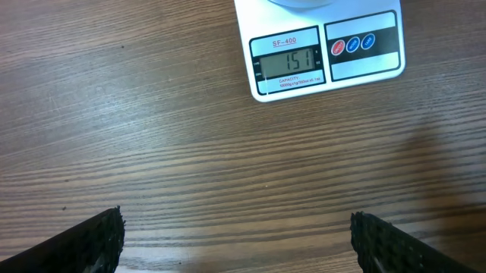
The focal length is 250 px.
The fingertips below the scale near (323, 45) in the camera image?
Yep
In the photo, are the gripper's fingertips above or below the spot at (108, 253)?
Above
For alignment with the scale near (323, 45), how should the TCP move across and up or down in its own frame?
Right: 7.7 centimeters / up: 4.8 centimeters
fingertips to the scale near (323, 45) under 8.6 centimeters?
Nope
